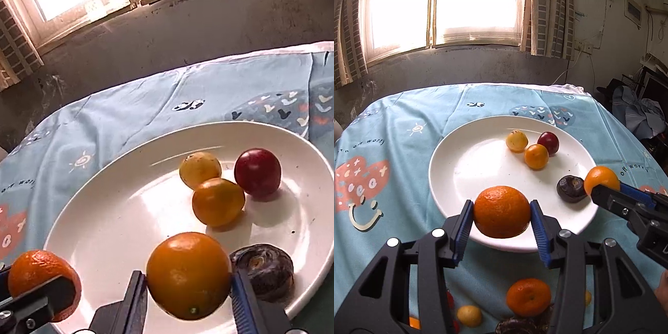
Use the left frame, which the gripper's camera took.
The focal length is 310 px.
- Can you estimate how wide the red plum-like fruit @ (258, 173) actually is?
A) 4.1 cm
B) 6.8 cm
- A
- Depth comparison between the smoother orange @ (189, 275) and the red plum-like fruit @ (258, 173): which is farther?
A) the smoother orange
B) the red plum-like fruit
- B
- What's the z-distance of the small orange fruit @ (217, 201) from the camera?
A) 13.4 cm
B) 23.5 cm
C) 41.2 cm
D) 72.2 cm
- B
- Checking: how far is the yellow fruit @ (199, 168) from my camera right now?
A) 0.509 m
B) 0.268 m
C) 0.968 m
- B
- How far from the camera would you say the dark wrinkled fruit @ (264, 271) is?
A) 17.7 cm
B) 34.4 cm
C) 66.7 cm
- A
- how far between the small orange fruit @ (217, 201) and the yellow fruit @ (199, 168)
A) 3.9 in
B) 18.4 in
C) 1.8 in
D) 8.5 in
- C
